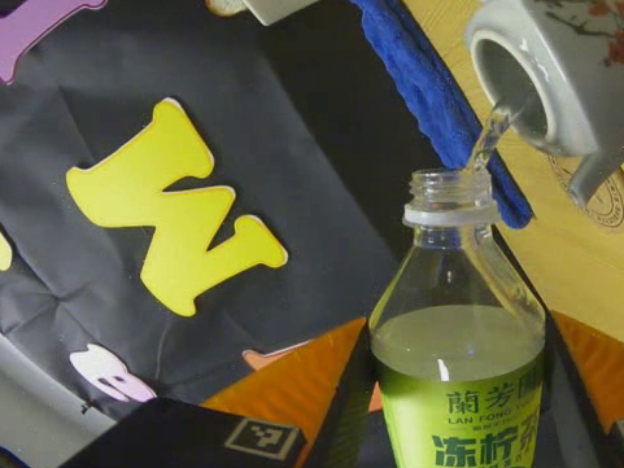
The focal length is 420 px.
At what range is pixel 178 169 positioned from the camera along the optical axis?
2.069 ft

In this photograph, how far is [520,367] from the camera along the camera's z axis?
4.12 inches

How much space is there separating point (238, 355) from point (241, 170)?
0.408 metres

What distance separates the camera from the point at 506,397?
0.105 m

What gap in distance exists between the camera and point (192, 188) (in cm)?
64.0

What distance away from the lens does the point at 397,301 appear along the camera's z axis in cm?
12.8

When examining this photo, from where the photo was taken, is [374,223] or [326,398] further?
[374,223]

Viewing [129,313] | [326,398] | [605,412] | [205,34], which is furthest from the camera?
[129,313]

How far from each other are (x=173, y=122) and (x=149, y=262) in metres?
0.274

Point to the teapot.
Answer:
(576, 53)

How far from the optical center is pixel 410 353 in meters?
0.117

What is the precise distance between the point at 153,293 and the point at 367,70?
1.889 ft

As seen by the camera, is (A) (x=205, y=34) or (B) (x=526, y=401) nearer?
(B) (x=526, y=401)

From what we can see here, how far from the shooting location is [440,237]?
11.9 cm

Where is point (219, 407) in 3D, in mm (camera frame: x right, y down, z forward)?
(-28, 52, 99)

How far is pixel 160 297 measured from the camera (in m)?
0.725

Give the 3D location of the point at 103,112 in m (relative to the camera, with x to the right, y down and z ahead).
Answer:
(-0.370, -0.197, 0.608)

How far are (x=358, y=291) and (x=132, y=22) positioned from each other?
2.043 ft
